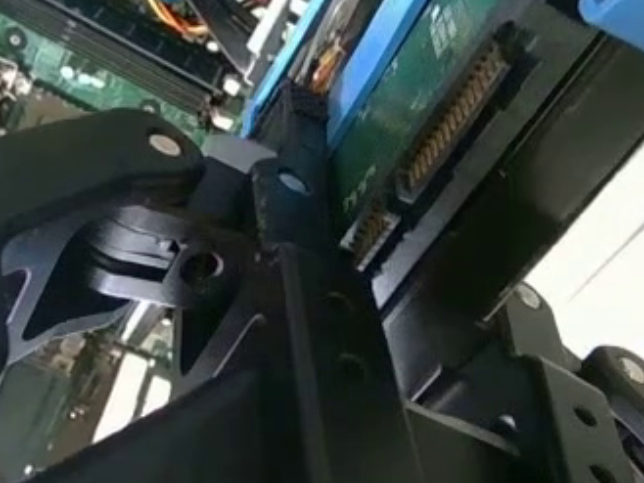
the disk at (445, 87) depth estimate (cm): 11
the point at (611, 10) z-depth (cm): 9
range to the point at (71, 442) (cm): 43
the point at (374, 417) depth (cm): 8
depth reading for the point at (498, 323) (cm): 12
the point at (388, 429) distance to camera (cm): 8
